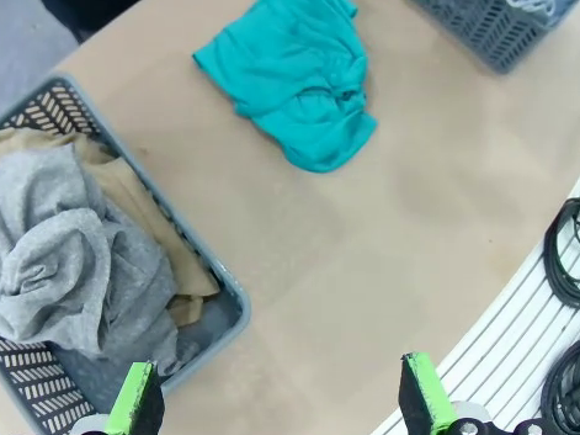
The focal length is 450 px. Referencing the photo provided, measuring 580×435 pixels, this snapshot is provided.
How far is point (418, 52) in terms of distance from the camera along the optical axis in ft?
1.794

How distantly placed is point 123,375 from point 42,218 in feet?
0.703

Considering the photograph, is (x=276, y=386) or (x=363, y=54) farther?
(x=363, y=54)

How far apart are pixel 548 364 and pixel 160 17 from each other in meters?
0.775

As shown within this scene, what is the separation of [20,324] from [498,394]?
0.633 metres

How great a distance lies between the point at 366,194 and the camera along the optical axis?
1.644 feet

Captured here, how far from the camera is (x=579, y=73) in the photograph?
56.3 cm

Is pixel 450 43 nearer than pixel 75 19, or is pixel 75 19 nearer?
pixel 450 43

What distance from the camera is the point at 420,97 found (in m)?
0.532

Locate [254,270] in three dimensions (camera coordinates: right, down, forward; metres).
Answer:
(-0.038, 0.057, 0.476)

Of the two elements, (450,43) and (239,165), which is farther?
(450,43)

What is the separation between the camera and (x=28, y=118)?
391 millimetres

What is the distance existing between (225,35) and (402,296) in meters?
0.369

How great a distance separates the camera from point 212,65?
50.5 cm

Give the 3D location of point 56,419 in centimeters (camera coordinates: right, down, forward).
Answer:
(-21.2, 19.0, 34.5)

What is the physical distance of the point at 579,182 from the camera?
67.0 cm

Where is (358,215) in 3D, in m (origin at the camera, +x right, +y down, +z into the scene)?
(0.077, -0.002, 0.496)

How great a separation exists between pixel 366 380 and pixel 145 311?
243 millimetres

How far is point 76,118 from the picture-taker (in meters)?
0.449

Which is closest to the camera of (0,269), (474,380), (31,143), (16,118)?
(0,269)

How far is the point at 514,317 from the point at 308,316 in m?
0.363

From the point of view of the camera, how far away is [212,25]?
21.20 inches

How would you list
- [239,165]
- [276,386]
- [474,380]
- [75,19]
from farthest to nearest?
[75,19]
[474,380]
[239,165]
[276,386]
